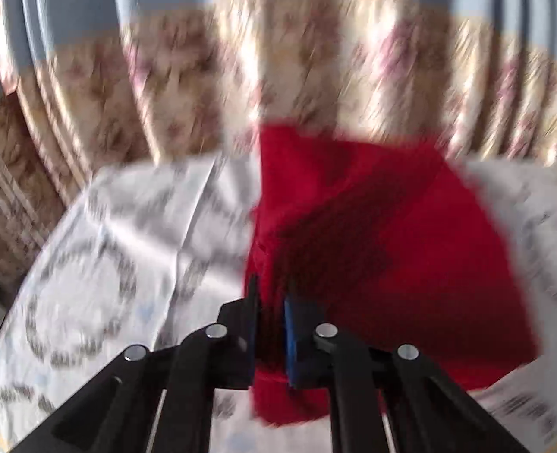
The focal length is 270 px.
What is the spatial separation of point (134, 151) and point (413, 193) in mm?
652

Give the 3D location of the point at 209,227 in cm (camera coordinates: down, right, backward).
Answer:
(0.1, -7.6, -28.7)

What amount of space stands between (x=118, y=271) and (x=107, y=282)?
17 millimetres

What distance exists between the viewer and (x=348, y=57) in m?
0.423

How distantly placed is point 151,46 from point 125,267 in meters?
0.414

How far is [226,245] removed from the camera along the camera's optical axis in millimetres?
267

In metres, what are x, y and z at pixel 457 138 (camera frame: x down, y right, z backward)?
(-0.183, 0.389, -0.455)

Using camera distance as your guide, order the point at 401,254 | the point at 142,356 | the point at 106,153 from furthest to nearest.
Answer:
the point at 106,153 > the point at 401,254 > the point at 142,356

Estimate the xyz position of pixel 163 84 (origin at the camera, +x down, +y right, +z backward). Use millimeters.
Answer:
(-282, -231, -441)

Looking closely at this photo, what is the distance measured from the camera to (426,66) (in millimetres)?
457

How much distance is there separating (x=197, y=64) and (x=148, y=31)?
0.134 m

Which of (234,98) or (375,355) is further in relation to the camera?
(234,98)

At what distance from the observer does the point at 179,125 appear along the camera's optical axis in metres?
0.521

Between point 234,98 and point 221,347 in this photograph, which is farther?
point 234,98

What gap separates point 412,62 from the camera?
0.360 meters

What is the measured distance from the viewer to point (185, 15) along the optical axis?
0.373 meters

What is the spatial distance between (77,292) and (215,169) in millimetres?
247

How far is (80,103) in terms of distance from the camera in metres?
0.410

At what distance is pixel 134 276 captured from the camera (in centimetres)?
24.1

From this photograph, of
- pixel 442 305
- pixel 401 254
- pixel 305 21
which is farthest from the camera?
pixel 305 21

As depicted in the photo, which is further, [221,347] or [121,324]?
[121,324]

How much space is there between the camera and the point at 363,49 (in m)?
0.384

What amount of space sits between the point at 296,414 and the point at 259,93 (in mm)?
453
